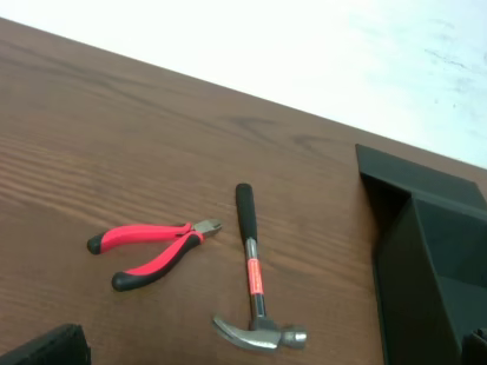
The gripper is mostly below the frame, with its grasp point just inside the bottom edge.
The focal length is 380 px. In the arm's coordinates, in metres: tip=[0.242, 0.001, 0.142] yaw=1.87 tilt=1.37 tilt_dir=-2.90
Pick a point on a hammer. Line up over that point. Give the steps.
Hammer: pixel (264, 337)
Where the gripper would land: below the picture
Offset right in the picture ≈ 0.036 m
Offset up in the picture ≈ 0.102 m
Picture right, in the arm's axes = (cos(yaw), sin(yaw)) = (cos(1.87), sin(1.87)) = (-0.295, 0.956)
Picture up, in the arm's axes = (-sin(yaw), cos(yaw)) = (-0.956, -0.295)
Move = offset right × picture right + offset up × picture up = 0.036 × (-0.295, 0.956) + 0.102 × (-0.956, -0.295) = (-0.108, 0.004) m
Goal = tip + move = (0.242, 0.001) + (-0.108, 0.004) = (0.134, 0.005) m
Distance to move = √((-0.108)² + 0.004²) = 0.108 m
Lined up to begin with (within 0.02 m)? 0.108 ≥ 0.02, so no
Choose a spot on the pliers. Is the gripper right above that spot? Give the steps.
Pliers: pixel (188, 233)
Where the gripper would land: below the picture
Offset right in the picture ≈ -0.034 m
Offset up in the picture ≈ 0.184 m
Picture right, in the arm's axes = (cos(yaw), sin(yaw)) = (cos(1.87), sin(1.87)) = (-0.295, 0.956)
Picture up, in the arm's axes = (-sin(yaw), cos(yaw)) = (-0.956, -0.295)
Move = offset right × picture right + offset up × picture up = -0.034 × (-0.295, 0.956) + 0.184 × (-0.956, -0.295) = (-0.166, -0.087) m
Goal = tip + move = (0.242, 0.001) + (-0.166, -0.087) = (0.076, -0.086) m
Distance to move = √((-0.166)² + (-0.087)²) = 0.187 m
Lined up (within 0.02 m)? 0.187 ≥ 0.02, so no
